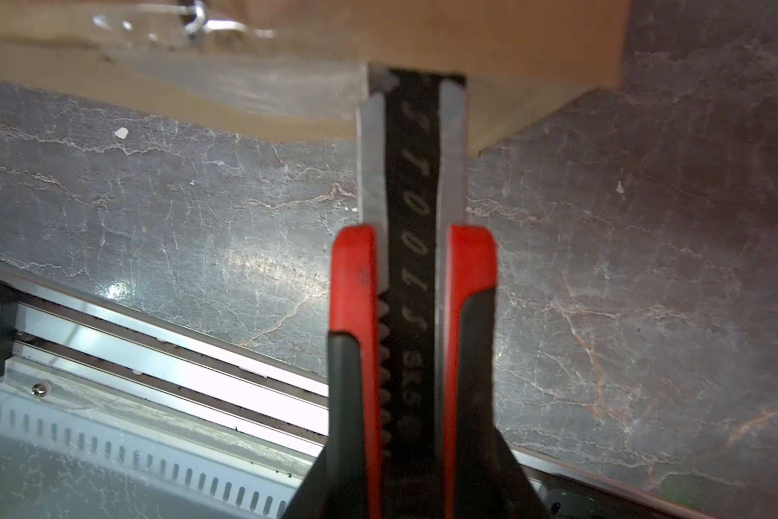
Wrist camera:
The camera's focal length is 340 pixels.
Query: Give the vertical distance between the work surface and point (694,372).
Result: It's 0.0 centimeters up.
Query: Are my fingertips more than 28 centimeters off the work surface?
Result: no
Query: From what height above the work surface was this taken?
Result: It's 22.4 centimeters up.
